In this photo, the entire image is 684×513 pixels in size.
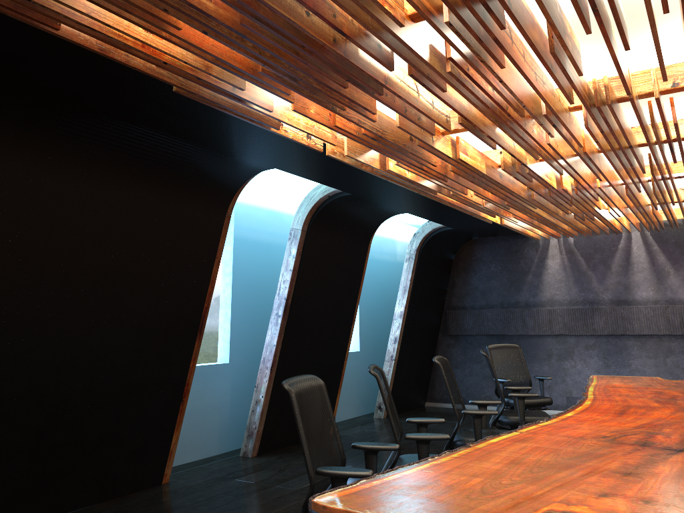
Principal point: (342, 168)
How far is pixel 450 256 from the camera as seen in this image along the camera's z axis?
438 inches

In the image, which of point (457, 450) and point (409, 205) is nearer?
point (457, 450)

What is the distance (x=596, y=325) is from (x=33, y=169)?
8.83m

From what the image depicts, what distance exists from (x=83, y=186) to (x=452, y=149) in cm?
311

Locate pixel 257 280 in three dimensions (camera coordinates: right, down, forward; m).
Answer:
(-1.18, 1.57, 8.19)

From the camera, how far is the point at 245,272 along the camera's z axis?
26.3 feet

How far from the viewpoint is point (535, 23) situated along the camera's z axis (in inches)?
124

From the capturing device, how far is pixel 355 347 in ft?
33.7

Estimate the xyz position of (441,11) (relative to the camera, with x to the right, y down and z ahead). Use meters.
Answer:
(0.49, -0.78, 2.92)

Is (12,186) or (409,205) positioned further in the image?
(409,205)

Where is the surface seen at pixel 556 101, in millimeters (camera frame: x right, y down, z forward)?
(1501, -471, 4095)

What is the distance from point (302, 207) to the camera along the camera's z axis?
730 cm

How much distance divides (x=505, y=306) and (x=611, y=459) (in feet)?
25.4

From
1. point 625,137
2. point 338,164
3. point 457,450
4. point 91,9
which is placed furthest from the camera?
point 338,164

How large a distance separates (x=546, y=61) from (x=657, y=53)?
0.57m

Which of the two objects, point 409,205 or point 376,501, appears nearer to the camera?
point 376,501

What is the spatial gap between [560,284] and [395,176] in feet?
19.2

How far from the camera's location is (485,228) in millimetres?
9795

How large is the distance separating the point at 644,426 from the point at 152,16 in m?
4.07

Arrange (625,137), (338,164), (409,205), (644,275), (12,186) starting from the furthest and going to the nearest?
(644,275)
(409,205)
(338,164)
(625,137)
(12,186)

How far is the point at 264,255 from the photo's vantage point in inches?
331

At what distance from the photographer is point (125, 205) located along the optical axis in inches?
200

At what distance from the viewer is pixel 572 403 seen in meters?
9.69
